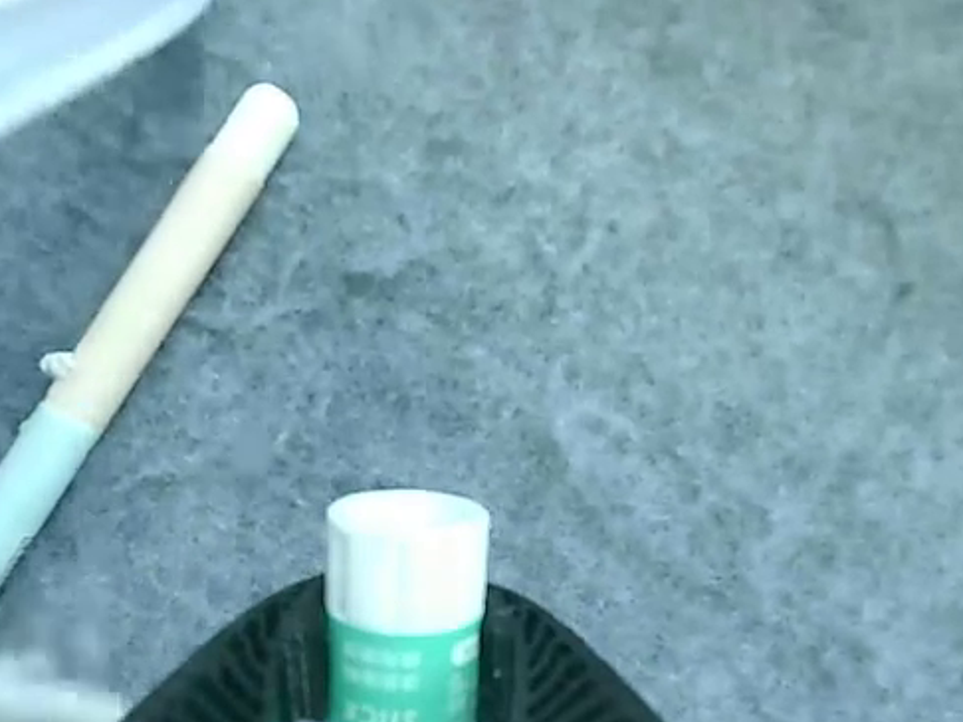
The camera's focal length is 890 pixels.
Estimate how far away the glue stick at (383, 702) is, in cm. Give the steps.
True size ≈ 1.9 cm
Edge pixels: (329, 702), (476, 704)
Size in pixels = sqrt((476 - 329)^2 + (704 - 702)^2) = 147 px
Distance = focal length * true size / size in pixels = 890 * 1.9 / 147 = 11.5 cm
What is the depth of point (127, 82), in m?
0.173
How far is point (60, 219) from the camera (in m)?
0.173
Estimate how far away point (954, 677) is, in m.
0.174
